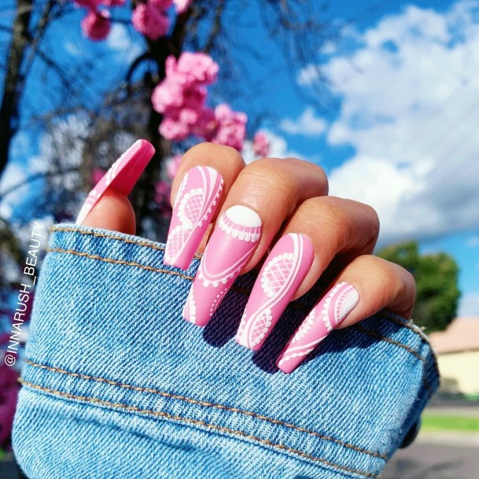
**Question:** At what distance from the camera does the long coffin nail located at x=222, y=262 appear, in cm?
**Answer:** ~18.2 centimetres

